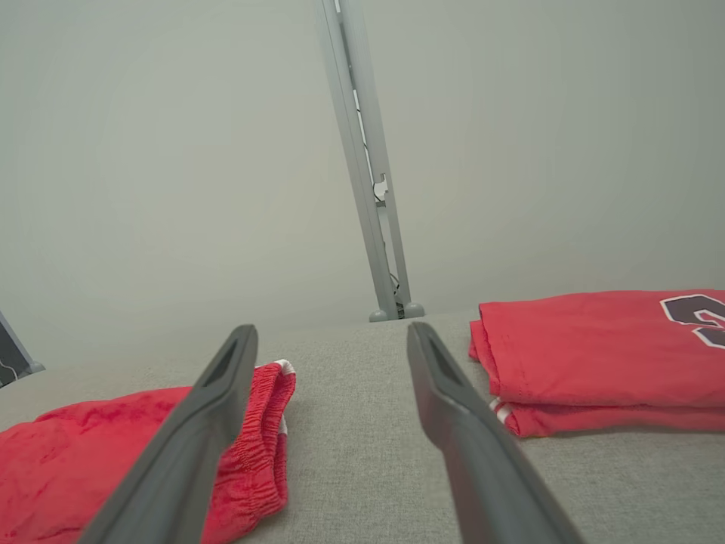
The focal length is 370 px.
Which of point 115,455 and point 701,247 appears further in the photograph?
point 701,247

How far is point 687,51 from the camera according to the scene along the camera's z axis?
1.789ft

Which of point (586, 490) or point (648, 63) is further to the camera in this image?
point (648, 63)

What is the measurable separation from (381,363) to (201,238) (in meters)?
0.51

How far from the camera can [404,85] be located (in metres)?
0.60

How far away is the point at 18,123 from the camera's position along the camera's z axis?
2.032ft

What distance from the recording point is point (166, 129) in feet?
2.07

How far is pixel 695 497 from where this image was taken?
199 millimetres

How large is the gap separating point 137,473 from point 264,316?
29.36 inches

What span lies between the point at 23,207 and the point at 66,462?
2.280ft

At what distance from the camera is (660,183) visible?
62.1cm

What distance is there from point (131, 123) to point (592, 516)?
0.79m

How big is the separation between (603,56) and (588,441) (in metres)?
0.57

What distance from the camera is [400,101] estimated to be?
0.61 metres

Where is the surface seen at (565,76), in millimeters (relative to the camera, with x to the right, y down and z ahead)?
(303, -293, 575)

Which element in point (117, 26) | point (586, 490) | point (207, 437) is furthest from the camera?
point (117, 26)

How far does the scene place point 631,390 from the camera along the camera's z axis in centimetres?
23.9

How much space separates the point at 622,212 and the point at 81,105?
0.95m

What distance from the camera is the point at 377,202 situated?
687 mm

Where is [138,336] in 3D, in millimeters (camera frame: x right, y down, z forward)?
(-525, 152, 824)

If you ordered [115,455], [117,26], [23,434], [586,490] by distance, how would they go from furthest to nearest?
1. [117,26]
2. [23,434]
3. [115,455]
4. [586,490]

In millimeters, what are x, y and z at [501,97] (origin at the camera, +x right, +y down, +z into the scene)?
(215, -274, 595)

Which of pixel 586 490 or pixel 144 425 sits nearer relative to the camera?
pixel 586 490
